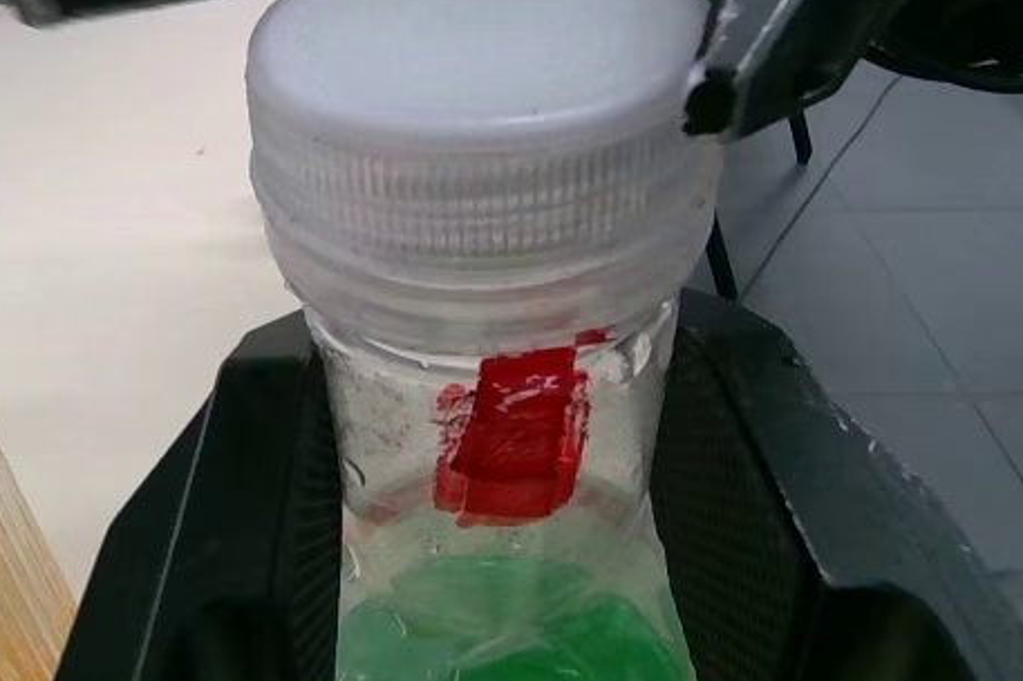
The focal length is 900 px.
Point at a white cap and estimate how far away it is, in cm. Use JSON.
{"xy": [482, 182], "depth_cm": 5.7}
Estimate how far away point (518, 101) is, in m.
0.06
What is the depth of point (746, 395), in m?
0.07
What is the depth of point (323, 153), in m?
0.06
